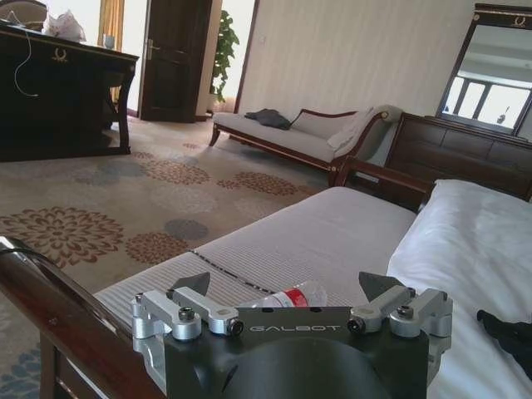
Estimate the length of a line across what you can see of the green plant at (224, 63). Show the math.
Physical span ≈ 126.3 cm
Edges: (219, 100), (231, 18)
Span in the image = sqrt((231 - 219)^2 + (100 - 18)^2) = 83 px
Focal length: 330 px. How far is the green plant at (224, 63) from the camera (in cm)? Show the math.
Distance from the camera = focal length * physical span / span in the image = 330 * 126.3 / 83 = 502.2 cm
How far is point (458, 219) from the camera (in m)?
0.97
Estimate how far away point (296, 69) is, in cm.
381.7
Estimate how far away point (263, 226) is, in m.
1.02
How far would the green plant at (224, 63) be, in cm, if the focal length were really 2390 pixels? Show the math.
Distance from the camera = focal length * physical span / span in the image = 2390 * 126.3 / 83 = 3636.8 cm
